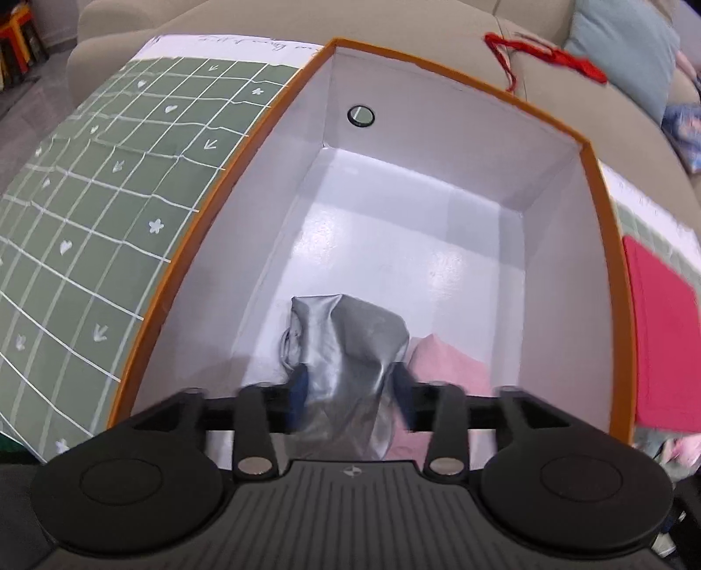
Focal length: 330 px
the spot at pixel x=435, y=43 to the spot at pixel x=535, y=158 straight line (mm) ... 388
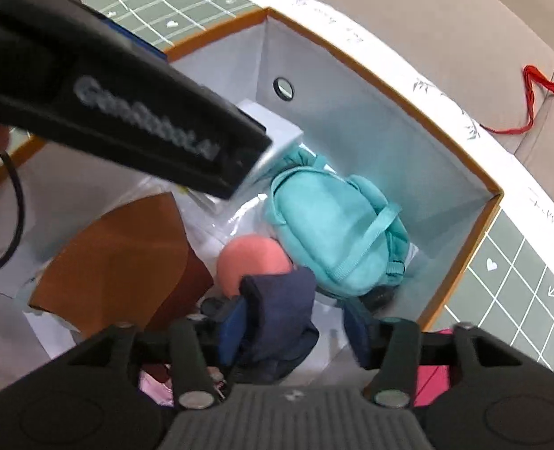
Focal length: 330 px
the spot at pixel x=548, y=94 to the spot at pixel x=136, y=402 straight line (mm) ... 705
